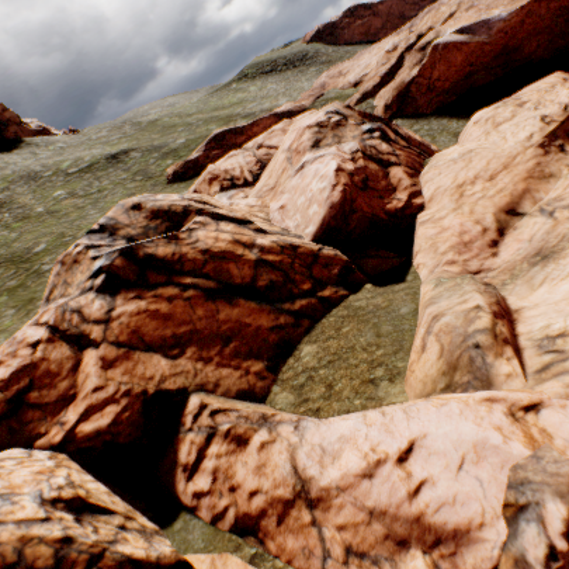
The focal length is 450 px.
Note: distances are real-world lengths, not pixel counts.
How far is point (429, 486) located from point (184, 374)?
31.8ft

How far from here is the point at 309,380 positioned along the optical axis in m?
17.8

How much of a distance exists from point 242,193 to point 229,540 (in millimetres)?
24926

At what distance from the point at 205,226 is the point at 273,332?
254 inches

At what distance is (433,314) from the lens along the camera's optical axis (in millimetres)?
15953

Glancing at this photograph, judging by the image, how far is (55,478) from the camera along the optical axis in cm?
1418

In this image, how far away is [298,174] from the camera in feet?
91.1

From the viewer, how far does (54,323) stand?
18.7m

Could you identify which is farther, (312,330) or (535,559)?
(312,330)

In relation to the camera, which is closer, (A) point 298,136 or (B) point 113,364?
(B) point 113,364

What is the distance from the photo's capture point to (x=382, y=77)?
4669 cm

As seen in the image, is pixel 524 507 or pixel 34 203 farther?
pixel 34 203

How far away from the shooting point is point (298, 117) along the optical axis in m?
45.4

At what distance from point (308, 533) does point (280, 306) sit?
9.46 meters

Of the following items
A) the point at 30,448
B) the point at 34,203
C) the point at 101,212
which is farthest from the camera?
the point at 34,203

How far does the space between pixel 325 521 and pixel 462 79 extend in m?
38.9

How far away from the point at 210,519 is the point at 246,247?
1129 cm

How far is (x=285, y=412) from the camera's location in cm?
1708

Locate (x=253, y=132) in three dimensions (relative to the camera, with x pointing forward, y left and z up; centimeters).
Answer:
(4659, 312, 1599)

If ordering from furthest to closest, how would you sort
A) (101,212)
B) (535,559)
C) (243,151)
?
(101,212), (243,151), (535,559)

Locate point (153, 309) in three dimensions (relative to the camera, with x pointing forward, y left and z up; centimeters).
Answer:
(1872, 515, -94)

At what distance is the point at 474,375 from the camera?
12.9 metres

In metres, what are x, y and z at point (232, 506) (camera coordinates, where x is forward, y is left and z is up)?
(14.37, 1.50, -6.68)
